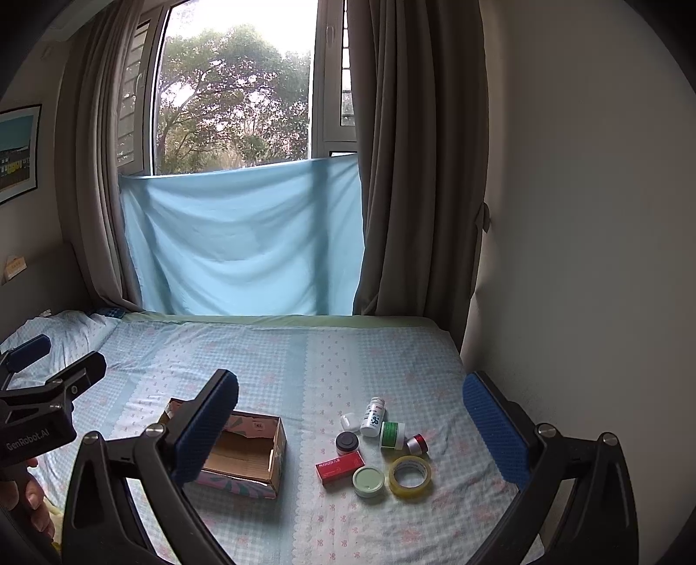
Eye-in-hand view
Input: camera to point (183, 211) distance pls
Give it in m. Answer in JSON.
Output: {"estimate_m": 1.043}
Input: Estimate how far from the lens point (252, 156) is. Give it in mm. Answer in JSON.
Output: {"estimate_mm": 1001}
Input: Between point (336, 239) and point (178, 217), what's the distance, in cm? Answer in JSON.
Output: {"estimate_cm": 78.3}
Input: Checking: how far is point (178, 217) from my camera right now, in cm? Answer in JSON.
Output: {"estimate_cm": 105.3}
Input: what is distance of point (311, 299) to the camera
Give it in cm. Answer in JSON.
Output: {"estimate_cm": 129.3}
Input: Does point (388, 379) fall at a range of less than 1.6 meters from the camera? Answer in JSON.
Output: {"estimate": true}
